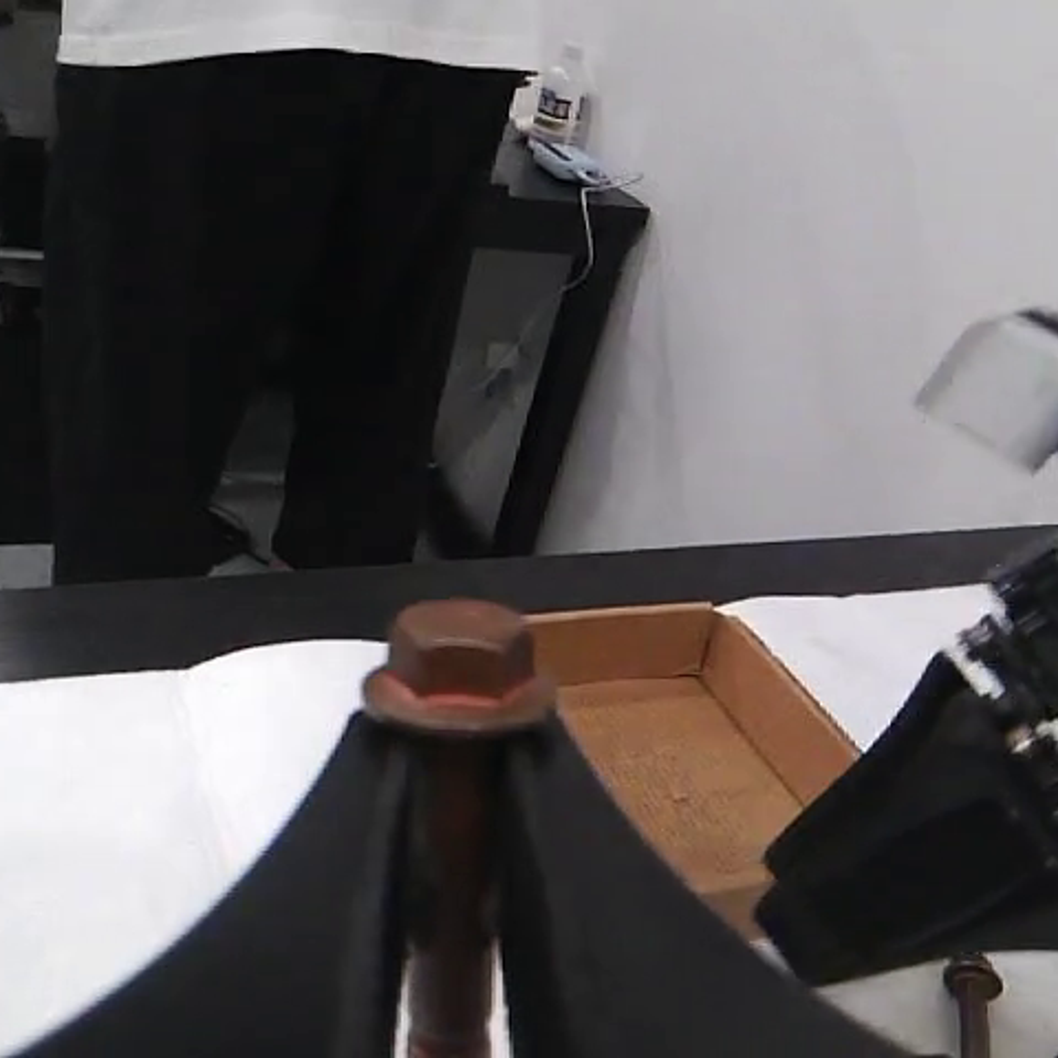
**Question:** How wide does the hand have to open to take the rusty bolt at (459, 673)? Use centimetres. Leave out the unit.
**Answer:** 1.5

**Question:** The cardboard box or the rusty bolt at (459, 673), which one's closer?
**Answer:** rusty bolt

